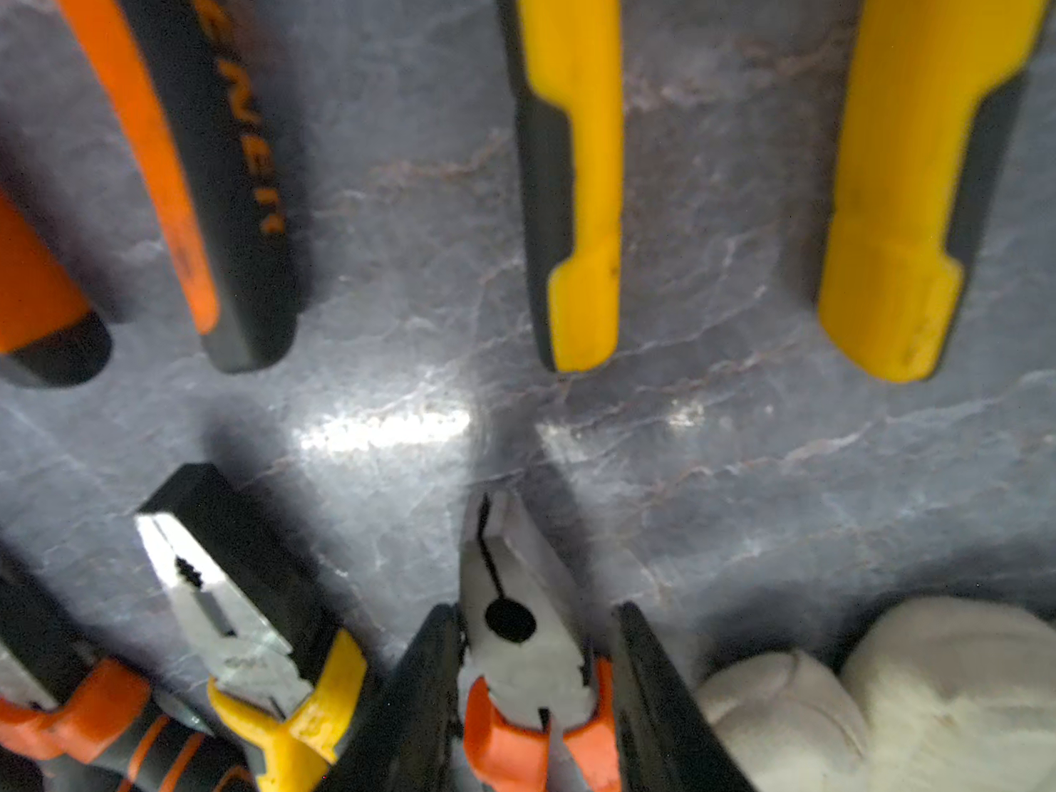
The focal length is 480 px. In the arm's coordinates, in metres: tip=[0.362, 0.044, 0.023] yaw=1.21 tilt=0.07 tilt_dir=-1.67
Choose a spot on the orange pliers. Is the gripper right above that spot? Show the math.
Orange pliers: at (526, 659)
Going straight down, the gripper lands at: (531, 636)
Error right in the image ≈ 0.000 m
Error up in the image ≈ -0.002 m
Image right, in the arm's axes = (cos(yaw), sin(yaw)) = (cos(1.21), sin(1.21)) = (0.353, 0.936)
Image up, in the arm's axes = (-sin(yaw), cos(yaw)) = (-0.936, 0.353)
Move = error right * image right + error up * image up = 0.000 * (0.353, 0.936) + (-0.002) * (-0.936, 0.353) = (0.002, -0.001) m
New position = tip + move = (0.362, 0.044) + (0.002, -0.001) = (0.364, 0.043) m
Distance to move = sqrt(0.002^2 + (-0.001)^2) = 0.002 m
Lined up (within 0.02 m)? 0.002 < 0.02, so yes
